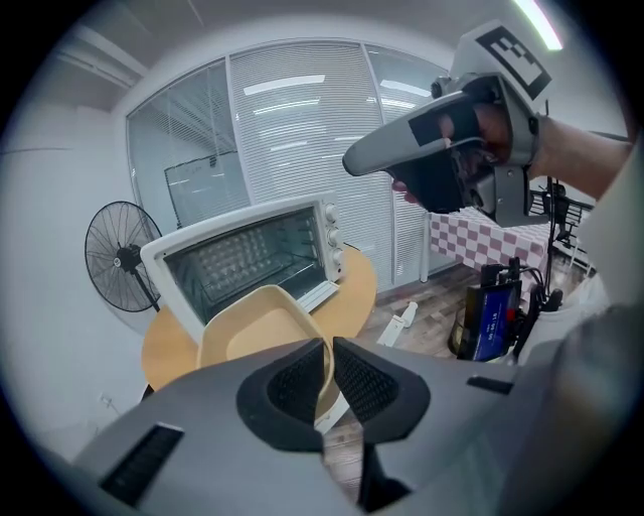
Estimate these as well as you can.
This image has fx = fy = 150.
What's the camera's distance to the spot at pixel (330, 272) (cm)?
It's roughly 42.4 centimeters from the lens.
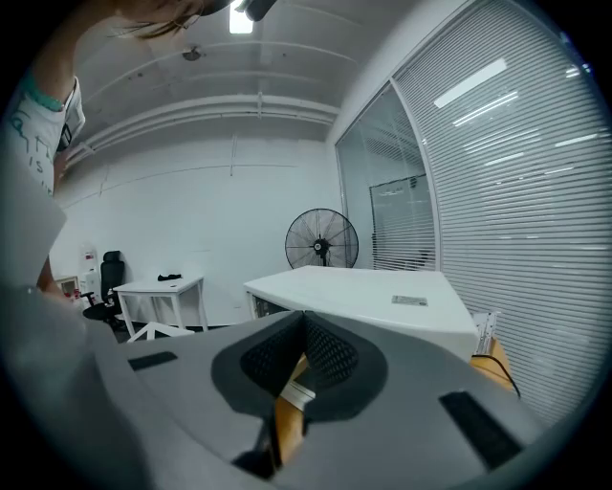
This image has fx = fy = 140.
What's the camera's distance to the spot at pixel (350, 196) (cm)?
It's roughly 157.1 centimeters from the lens.
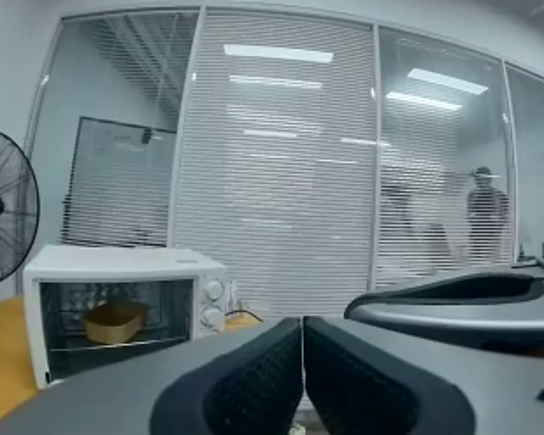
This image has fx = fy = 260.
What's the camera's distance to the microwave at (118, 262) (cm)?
It's roughly 54.2 centimeters from the lens.
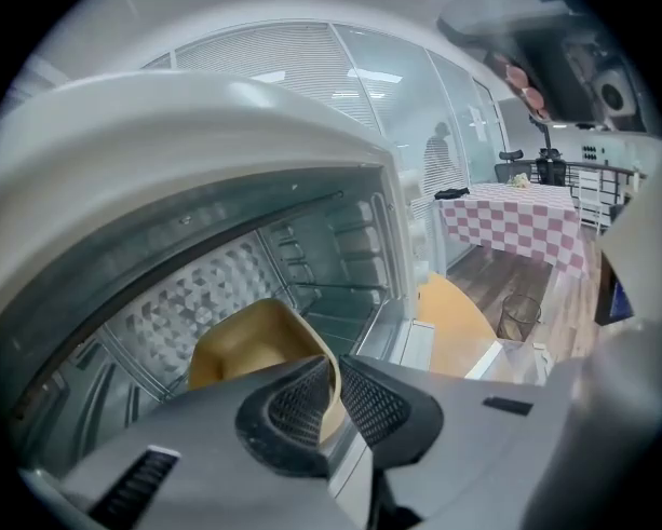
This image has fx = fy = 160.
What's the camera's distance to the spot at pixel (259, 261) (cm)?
It's roughly 29.6 centimeters from the lens.
